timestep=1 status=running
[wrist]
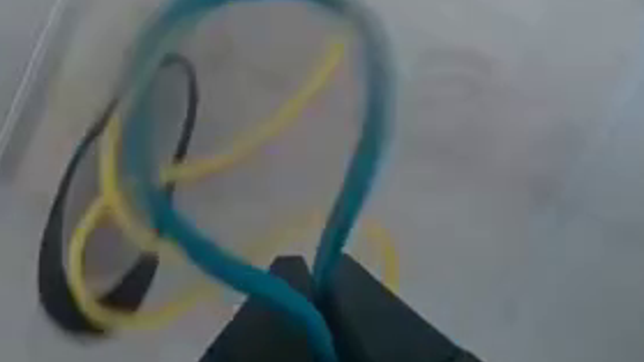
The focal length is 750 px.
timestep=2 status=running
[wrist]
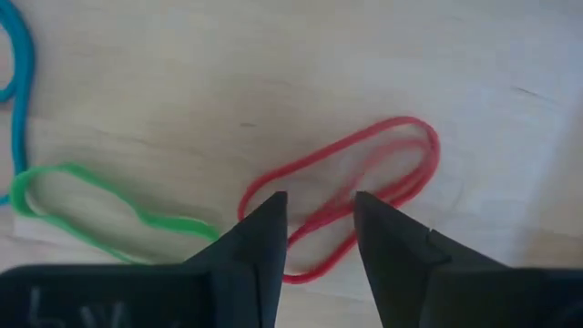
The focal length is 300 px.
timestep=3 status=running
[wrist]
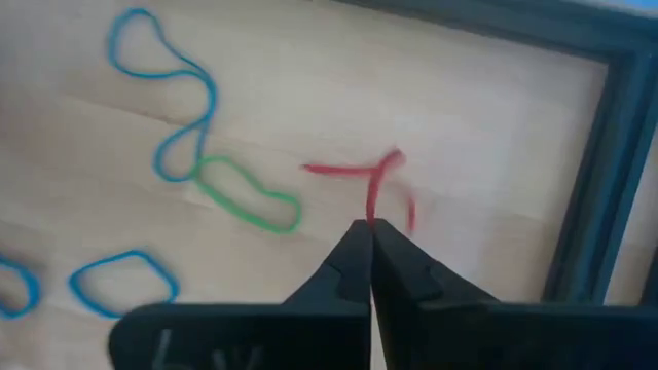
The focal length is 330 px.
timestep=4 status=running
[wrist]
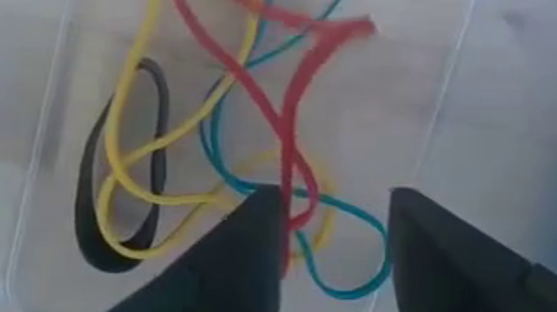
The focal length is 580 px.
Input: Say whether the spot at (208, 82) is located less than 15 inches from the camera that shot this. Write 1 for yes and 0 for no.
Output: 1
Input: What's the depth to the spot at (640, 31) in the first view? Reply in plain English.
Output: The camera is 6.5 inches from the spot at (640, 31) in the first view.
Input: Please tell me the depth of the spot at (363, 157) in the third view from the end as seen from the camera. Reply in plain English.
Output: The camera is 4.2 inches from the spot at (363, 157) in the third view from the end.
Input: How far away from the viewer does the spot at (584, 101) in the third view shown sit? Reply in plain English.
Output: Looks like 7.9 inches.
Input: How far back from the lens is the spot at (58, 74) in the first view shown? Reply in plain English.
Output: Estimated at 6.2 inches.
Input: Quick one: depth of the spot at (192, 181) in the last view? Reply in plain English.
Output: It's 7.3 inches away.
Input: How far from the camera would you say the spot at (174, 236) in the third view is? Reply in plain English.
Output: Roughly 8.6 inches.
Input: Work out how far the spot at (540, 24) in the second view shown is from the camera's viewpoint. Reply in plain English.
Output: Maybe 3.8 inches.
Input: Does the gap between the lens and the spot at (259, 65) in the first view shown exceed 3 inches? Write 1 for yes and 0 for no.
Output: 1
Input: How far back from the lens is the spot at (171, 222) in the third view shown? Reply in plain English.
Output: It's roughly 8.6 inches from the lens.
